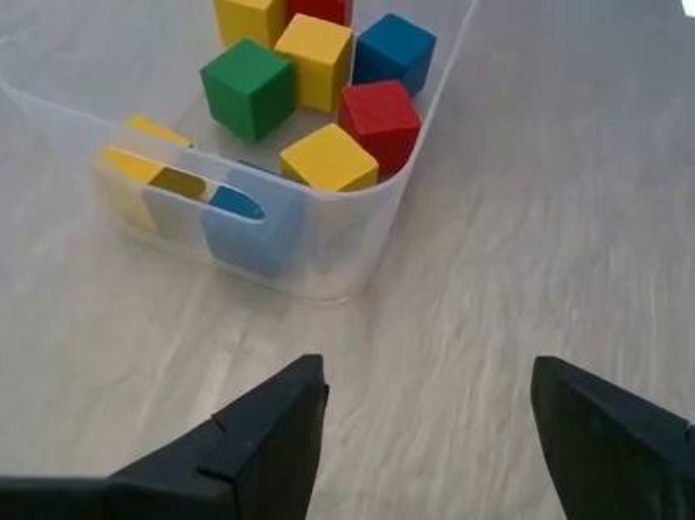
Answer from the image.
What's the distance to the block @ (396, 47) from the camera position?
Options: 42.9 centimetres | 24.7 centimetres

24.7 centimetres

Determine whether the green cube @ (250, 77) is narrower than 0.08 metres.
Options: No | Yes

Yes

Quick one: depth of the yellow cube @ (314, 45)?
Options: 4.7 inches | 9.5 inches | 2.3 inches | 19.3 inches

9.5 inches

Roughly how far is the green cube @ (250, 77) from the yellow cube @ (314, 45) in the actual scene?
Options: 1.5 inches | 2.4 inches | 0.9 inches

1.5 inches

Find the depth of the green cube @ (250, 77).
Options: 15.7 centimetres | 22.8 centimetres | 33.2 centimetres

22.8 centimetres

